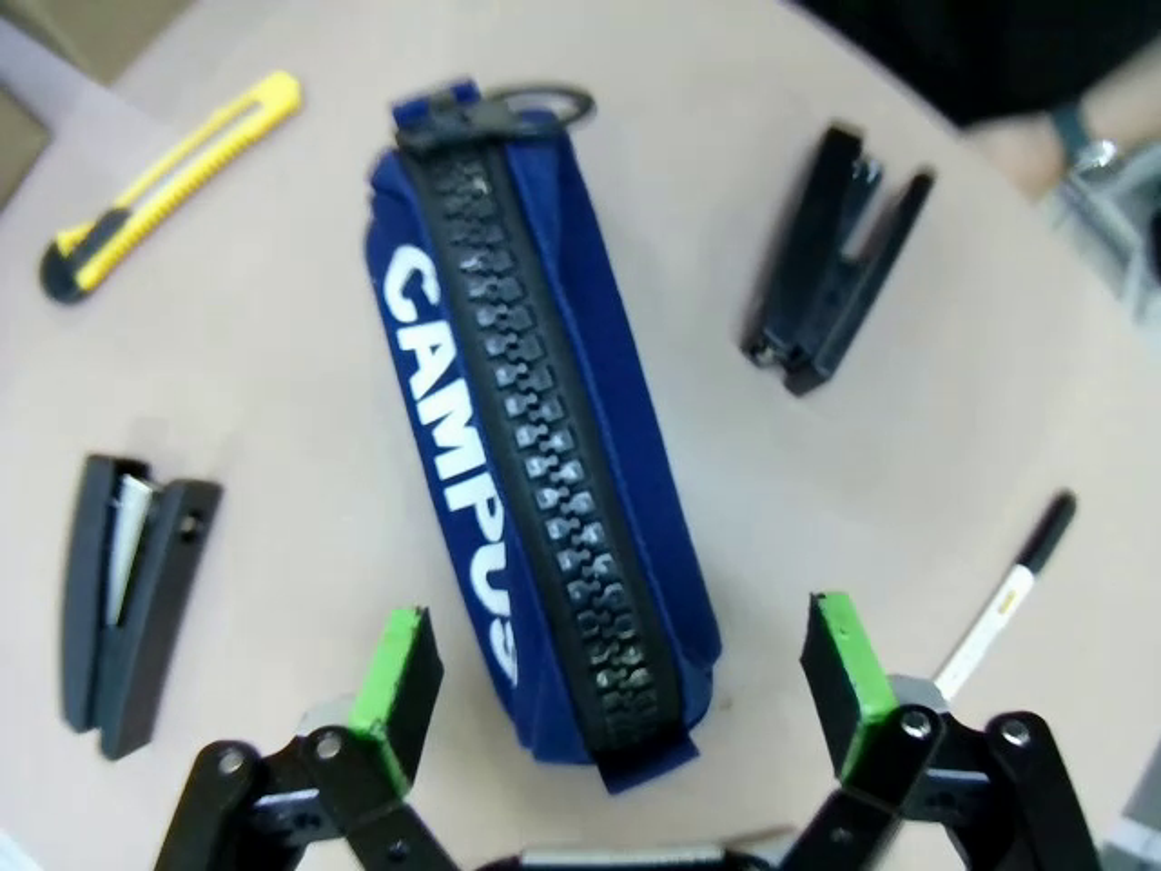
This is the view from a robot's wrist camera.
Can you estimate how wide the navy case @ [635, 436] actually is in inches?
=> ~3.3 in
